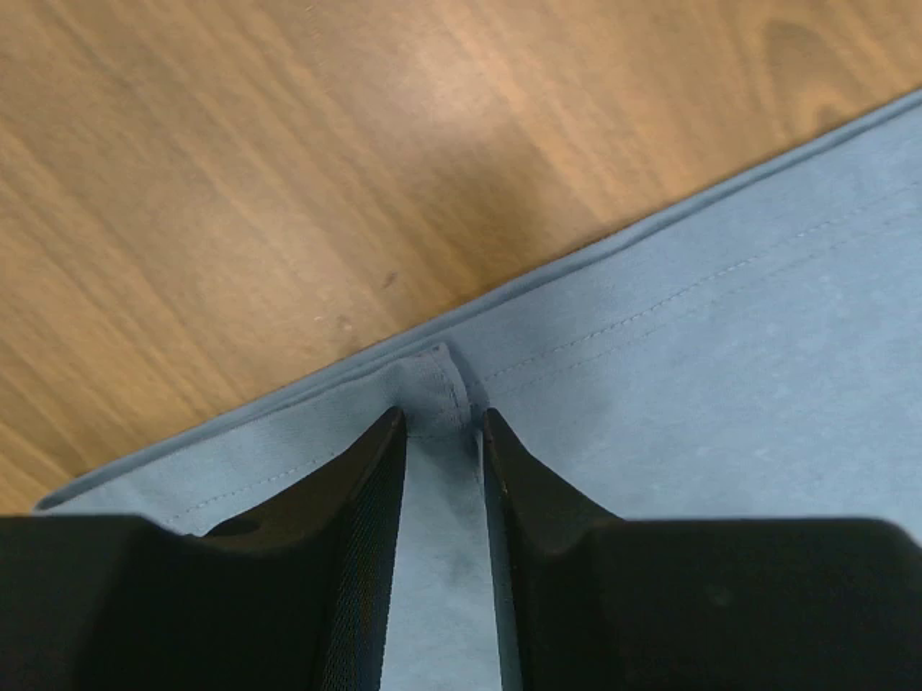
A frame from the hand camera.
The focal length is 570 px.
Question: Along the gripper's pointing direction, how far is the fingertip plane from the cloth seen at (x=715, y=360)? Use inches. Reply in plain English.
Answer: 0.5 inches in the pointing direction.

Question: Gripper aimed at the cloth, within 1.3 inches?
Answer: no

